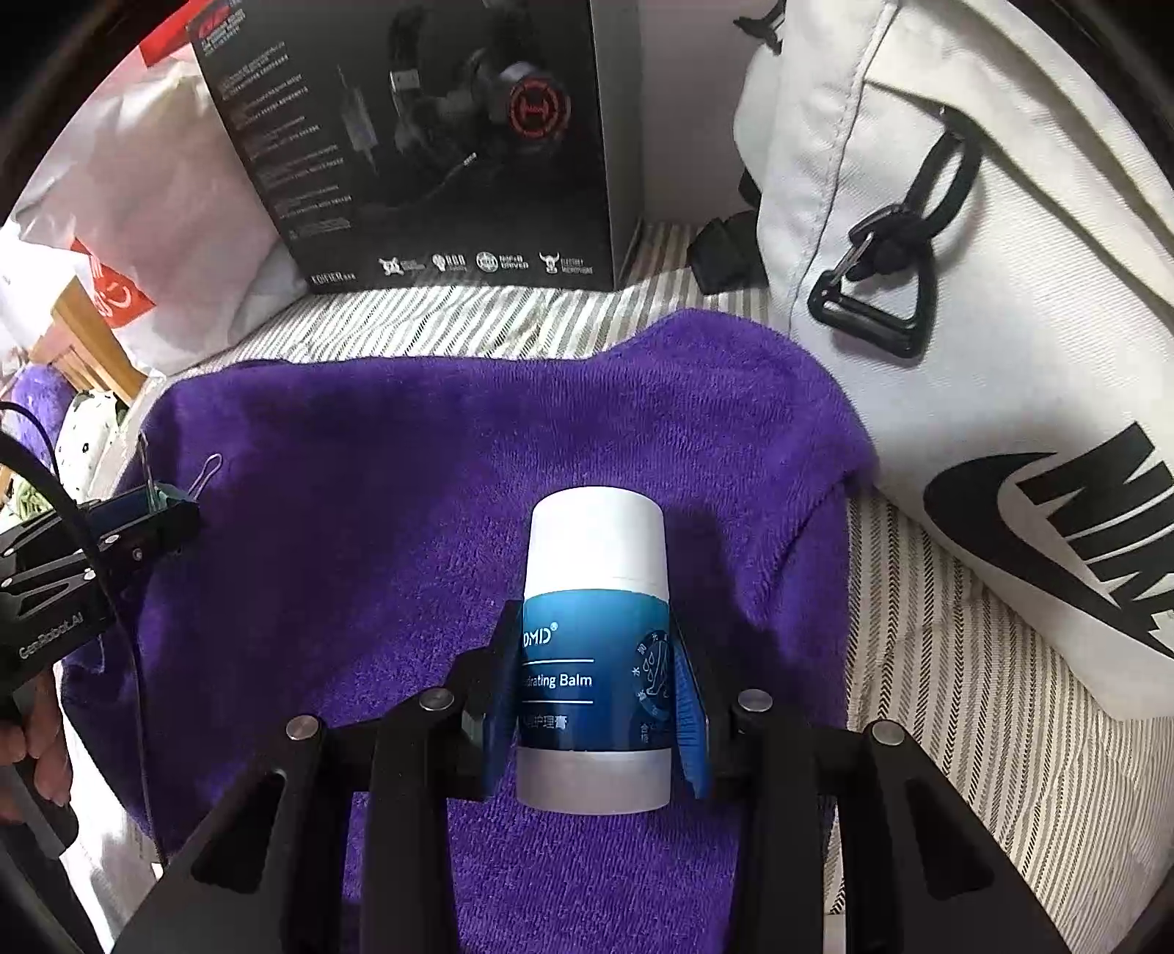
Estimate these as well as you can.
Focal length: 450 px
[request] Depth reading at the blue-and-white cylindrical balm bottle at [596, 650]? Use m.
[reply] 0.091 m, roughly.
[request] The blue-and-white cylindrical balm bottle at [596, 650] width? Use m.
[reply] Approximately 0.033 m.
